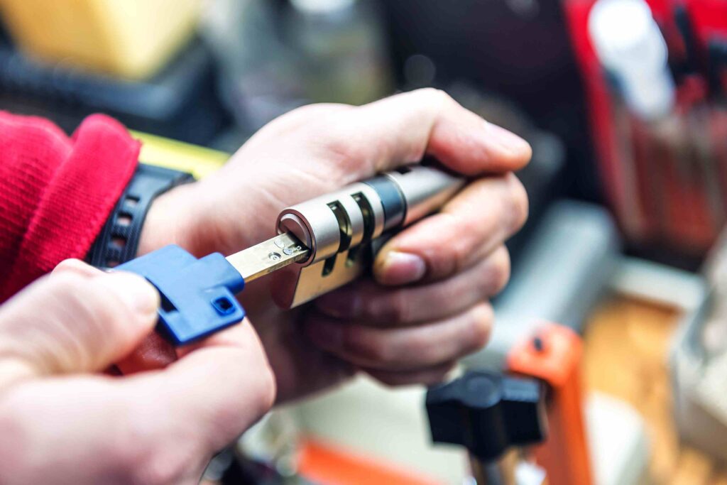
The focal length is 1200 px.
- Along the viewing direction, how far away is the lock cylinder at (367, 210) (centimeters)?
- Close to 37.9 cm.
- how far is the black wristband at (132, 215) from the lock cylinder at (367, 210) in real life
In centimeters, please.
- It's about 8.4 cm.
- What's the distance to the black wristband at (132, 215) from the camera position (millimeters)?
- 407 mm or so.
